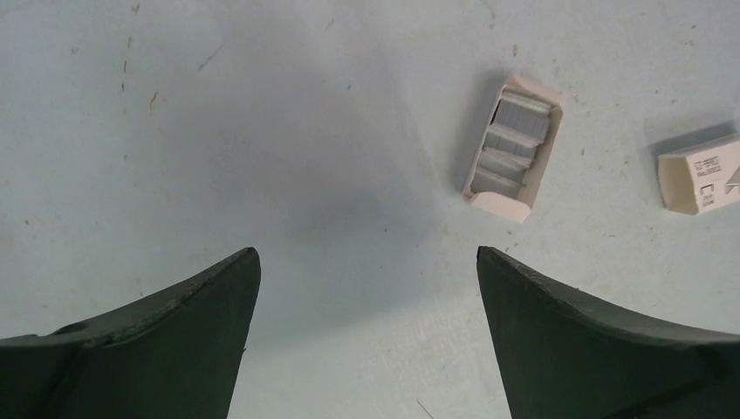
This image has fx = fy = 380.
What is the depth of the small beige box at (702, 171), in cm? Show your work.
True size ≈ 3.2 cm
Edges: (695, 146), (713, 209)
Size in pixels = √((713 - 695)² + (209 - 146)²) = 66 px
Distance from the camera = focal length · true size / size in pixels = 380 · 3.2 / 66 = 18.4 cm
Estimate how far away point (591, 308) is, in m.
0.085
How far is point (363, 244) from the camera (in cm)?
18.0
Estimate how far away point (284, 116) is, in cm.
17.5
